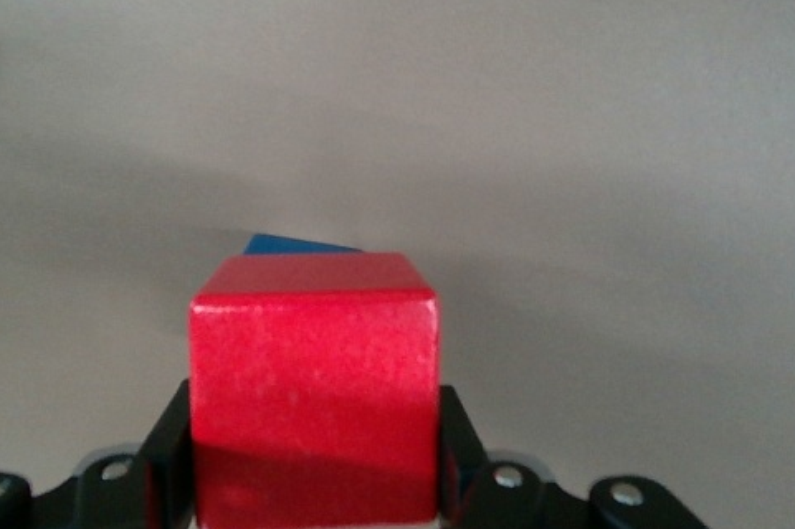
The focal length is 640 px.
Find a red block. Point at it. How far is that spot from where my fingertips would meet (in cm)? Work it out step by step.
Where the fingertips would meet: at (325, 417), depth ~ 16.4 cm
Red block: at (314, 346), depth ~ 13.4 cm
Ahead = object depth - fingertip depth = 13.4 - 16.4 = -3.0 cm
Right of the fingertips ~ 0.0 cm
Down from the fingertips ~ -2.6 cm
Total distance = sqrt(ahead**2 + right**2 + down**2) = sqrt((-3.0)**2 + 0.0**2 + (-2.6)**2) = 4.0 cm
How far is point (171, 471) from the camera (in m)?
0.125
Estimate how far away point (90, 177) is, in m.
0.274
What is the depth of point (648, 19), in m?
0.257
